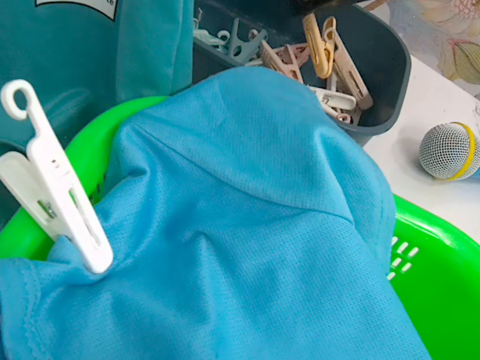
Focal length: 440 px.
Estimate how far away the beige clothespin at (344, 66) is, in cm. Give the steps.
Physical size ≈ 8.4 cm
Edge pixels: (324, 24), (364, 109)
Apparent size = √((364 − 324)² + (109 − 24)²) = 94 px
Depth = focal length × physical size ÷ apparent size = 440 × 8.4 ÷ 94 = 39.3 cm
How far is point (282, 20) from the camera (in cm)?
44.7
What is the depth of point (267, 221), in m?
0.207
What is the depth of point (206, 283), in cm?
19.8
